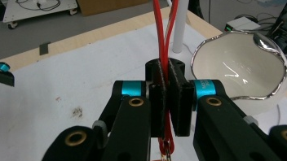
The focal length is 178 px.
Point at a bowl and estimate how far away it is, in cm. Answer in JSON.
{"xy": [241, 80], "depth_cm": 29.9}
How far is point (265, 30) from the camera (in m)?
1.49
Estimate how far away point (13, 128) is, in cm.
29.1
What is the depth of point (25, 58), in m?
0.43
